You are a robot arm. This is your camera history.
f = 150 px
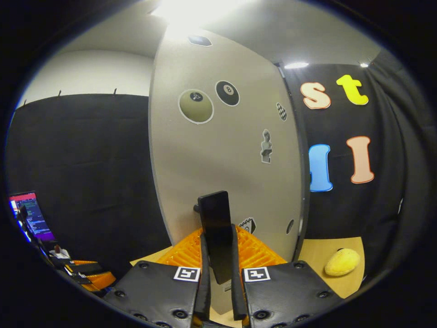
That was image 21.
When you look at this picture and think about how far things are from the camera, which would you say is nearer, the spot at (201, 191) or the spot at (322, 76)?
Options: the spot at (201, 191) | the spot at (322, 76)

the spot at (201, 191)

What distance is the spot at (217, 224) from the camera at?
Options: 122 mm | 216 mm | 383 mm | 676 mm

122 mm

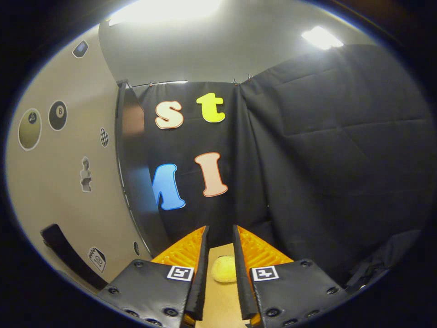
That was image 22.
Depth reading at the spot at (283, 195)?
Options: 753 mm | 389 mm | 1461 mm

753 mm

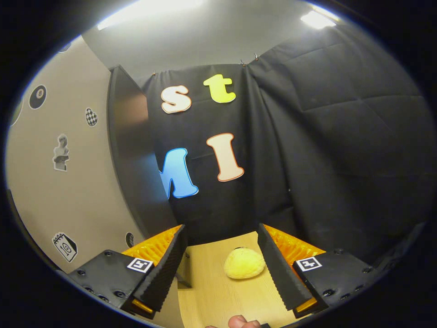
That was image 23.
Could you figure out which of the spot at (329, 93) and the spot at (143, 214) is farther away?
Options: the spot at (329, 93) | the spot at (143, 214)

the spot at (329, 93)

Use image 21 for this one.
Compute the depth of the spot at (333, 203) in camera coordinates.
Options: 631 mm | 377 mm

631 mm

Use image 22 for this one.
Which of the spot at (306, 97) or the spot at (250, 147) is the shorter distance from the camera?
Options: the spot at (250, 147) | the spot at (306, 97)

the spot at (306, 97)

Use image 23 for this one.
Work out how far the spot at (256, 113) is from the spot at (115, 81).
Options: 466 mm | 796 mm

796 mm

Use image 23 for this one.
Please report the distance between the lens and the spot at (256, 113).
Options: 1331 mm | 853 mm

853 mm

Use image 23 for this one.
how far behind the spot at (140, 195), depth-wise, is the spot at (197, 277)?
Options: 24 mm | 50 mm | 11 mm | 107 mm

107 mm

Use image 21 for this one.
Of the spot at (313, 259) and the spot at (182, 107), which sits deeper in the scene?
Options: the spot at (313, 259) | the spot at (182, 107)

the spot at (313, 259)

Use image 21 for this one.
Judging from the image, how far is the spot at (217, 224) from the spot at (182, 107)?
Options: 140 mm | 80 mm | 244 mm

140 mm

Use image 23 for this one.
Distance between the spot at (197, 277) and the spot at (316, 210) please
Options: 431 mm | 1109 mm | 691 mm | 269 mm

691 mm

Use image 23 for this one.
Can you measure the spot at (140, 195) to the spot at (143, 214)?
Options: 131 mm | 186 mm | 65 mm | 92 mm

65 mm

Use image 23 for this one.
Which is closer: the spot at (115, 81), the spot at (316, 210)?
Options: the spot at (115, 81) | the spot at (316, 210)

the spot at (115, 81)

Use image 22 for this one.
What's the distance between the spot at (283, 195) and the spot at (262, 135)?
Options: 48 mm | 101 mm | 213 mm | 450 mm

450 mm

